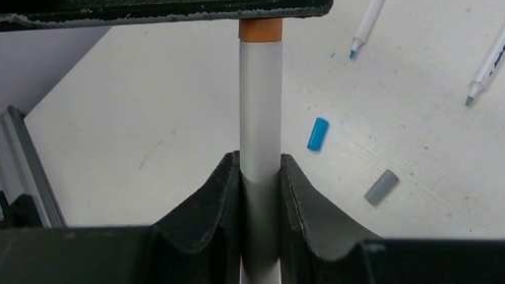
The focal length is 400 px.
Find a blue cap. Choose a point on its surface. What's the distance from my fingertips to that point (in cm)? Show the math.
Where the fingertips would meet: pixel (259, 148), depth ≈ 14.9 cm
Blue cap: pixel (321, 124), depth ≈ 38.0 cm
Ahead = object depth − fingertip depth = 38.0 − 14.9 = 23.1 cm
Right of the fingertips ≈ 5.7 cm
Down from the fingertips ≈ 0.5 cm
Total distance = √(ahead² + right² + down²) = √(23.1² + 5.7² + 0.5²) = 23.8 cm
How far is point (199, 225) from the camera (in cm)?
8.3
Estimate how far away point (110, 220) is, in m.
0.446
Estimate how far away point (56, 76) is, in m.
0.667
